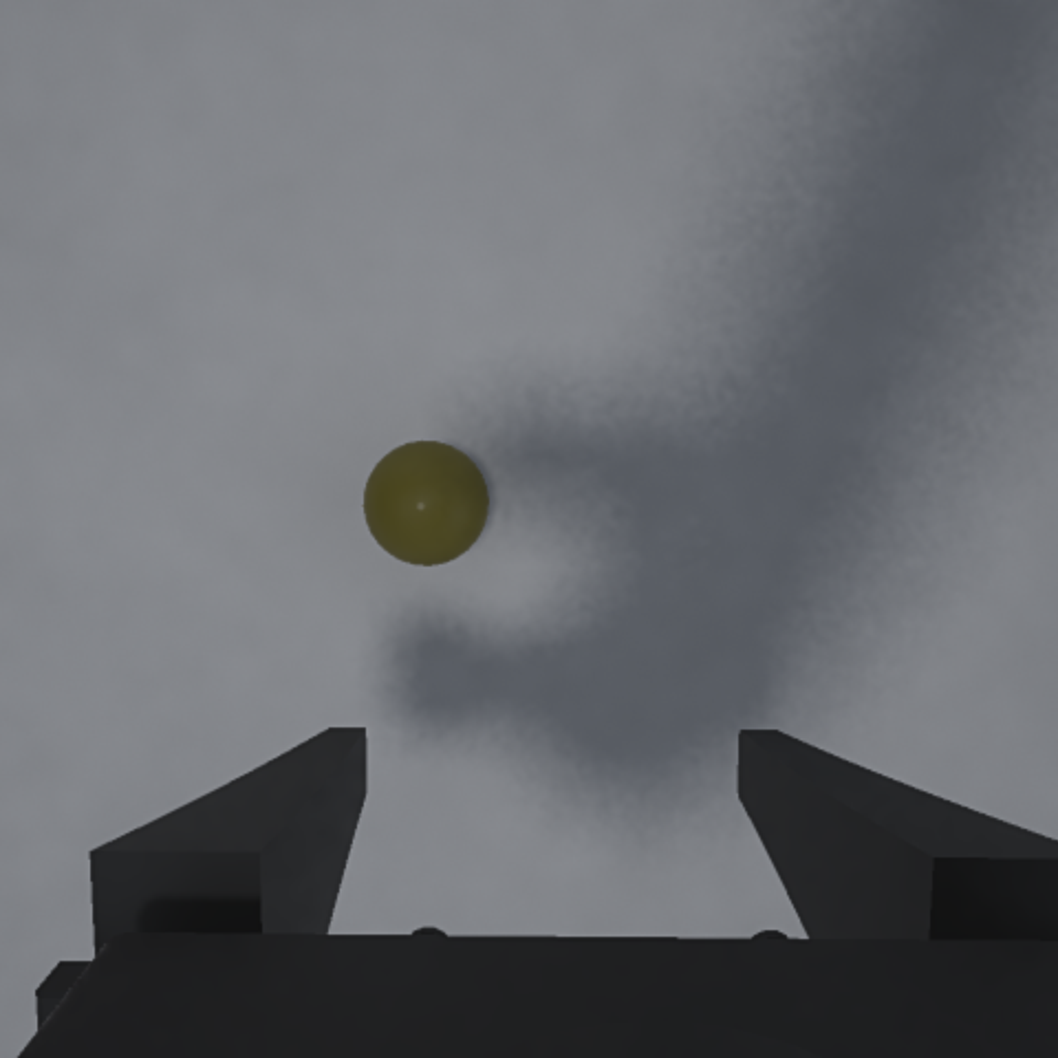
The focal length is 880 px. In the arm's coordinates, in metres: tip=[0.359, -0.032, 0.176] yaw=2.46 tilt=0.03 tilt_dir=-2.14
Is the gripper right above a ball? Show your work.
Ball: pixel (426, 503)
Spot straight below the gripper: (529, 627)
Gap right in the picture ≈ -0.032 m
Gap up in the picture ≈ 0.044 m
Picture right, in the arm's axes = (cos(yaw), sin(yaw)) = (cos(2.46), sin(2.46)) = (-0.777, 0.630)
Picture up, in the arm's axes = (-sin(yaw), cos(yaw)) = (-0.630, -0.777)
Move = gap right · picture right + gap up · picture up = -0.032 · (-0.777, 0.630) + 0.044 · (-0.630, -0.777) = (-0.003, -0.054) m
New position = tip + move = (0.359, -0.032) + (-0.003, -0.054) = (0.356, -0.086) m
Length of the move = √((-0.003)² + (-0.054)²) = 0.054 m
Lined up (within 0.02 m)? 0.054 ≥ 0.02, so no
